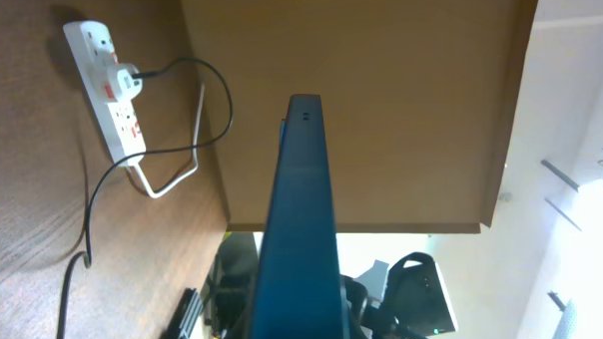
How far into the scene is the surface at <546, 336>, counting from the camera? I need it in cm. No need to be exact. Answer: ~264 cm
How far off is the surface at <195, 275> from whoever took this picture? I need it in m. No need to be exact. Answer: ~0.76 m
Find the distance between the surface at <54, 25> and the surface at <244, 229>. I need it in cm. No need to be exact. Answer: ~76 cm
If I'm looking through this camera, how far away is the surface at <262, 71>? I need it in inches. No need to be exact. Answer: ~33 in
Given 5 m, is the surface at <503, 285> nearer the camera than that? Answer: yep
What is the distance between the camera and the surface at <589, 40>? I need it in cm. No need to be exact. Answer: ~194 cm
